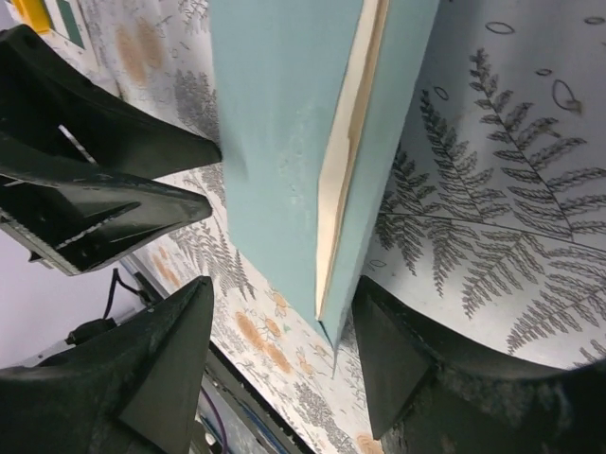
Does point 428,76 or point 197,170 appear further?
point 197,170

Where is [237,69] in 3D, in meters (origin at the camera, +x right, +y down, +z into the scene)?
(-0.031, -0.073, 0.189)

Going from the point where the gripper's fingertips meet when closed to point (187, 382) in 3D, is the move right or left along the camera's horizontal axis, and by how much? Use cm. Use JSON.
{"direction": "left", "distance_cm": 2.3}

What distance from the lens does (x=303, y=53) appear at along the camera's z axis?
15.1cm

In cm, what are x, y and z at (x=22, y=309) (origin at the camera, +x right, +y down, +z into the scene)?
(-55.1, 16.3, 77.0)

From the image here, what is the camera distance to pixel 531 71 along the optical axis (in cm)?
10.1

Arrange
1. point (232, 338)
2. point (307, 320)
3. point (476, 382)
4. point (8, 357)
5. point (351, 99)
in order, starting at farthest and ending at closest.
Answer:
1. point (8, 357)
2. point (232, 338)
3. point (307, 320)
4. point (351, 99)
5. point (476, 382)

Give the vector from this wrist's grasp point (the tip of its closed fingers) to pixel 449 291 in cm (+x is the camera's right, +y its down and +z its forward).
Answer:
(6.2, 0.4, 0.6)

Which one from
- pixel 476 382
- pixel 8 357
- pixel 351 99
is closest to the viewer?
pixel 476 382

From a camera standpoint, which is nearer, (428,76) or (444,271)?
(428,76)

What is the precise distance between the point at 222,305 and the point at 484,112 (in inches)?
12.71

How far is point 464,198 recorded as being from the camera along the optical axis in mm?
131

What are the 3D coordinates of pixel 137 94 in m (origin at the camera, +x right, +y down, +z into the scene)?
(-0.124, -0.100, 0.302)

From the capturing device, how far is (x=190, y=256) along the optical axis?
394mm

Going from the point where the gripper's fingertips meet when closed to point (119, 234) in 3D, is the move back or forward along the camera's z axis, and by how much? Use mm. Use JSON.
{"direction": "forward", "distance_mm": 70}

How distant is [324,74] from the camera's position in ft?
0.482

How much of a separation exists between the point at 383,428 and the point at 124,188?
0.156 metres

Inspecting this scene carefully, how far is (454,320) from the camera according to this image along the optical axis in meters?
0.161

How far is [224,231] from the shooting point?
11.68 inches

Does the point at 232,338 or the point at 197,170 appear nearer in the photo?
the point at 197,170

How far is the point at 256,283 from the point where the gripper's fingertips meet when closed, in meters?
0.154

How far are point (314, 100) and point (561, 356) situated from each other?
0.121m

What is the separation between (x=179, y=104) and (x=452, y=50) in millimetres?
188

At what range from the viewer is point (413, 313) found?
0.337 ft

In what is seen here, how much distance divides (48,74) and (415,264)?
0.199 m

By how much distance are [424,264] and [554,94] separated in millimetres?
76

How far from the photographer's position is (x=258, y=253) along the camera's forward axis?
264 millimetres
